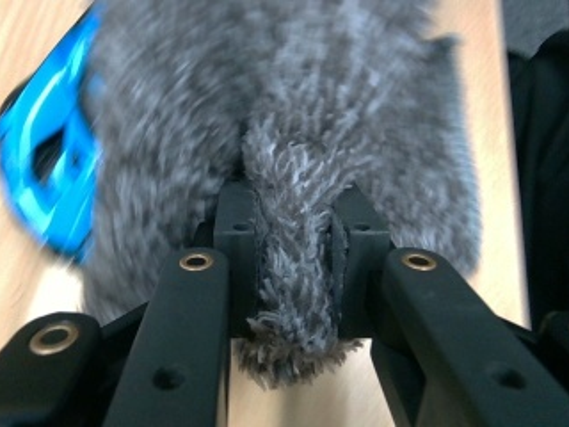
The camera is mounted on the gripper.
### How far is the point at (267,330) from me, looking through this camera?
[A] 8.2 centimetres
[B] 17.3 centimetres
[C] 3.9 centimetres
[A]

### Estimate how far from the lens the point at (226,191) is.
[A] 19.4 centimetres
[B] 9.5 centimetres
[B]

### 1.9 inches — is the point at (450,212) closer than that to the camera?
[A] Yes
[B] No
[B]

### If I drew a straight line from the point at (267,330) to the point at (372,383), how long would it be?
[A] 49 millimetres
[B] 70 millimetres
[A]

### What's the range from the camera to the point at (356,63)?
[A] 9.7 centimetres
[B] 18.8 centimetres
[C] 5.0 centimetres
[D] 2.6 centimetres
[A]

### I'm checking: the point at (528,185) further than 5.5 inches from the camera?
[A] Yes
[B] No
[A]

